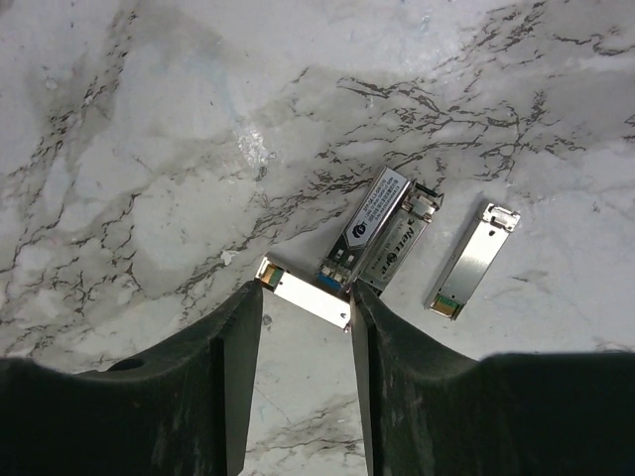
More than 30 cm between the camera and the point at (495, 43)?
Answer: no
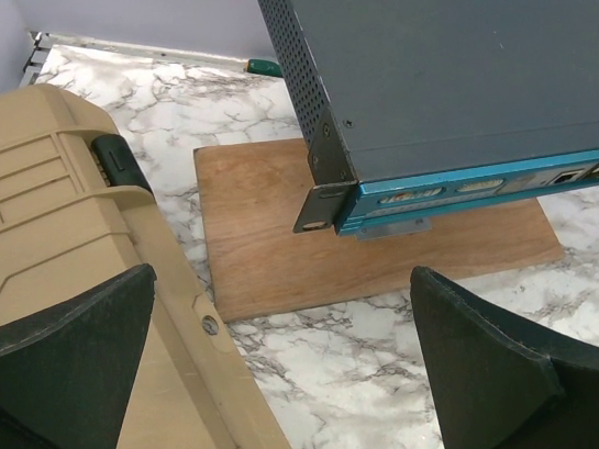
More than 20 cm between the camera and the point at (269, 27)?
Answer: yes
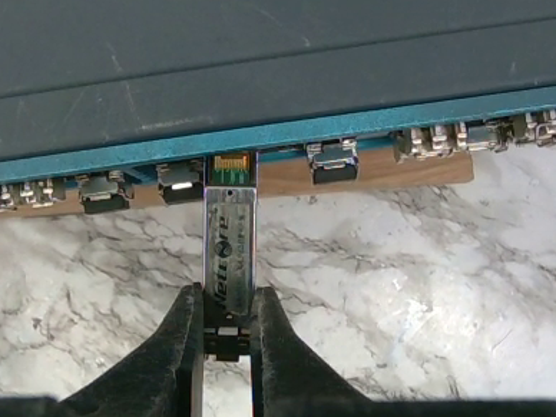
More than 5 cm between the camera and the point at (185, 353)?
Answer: yes
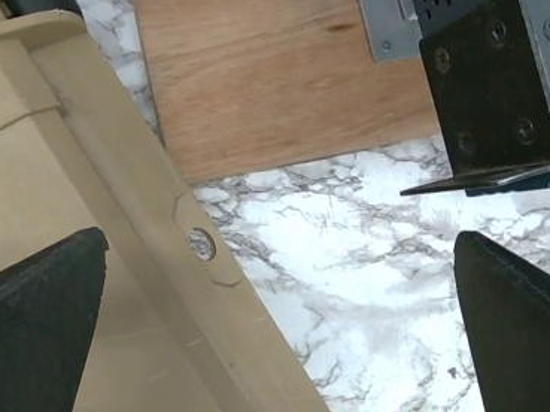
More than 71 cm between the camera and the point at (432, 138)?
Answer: no
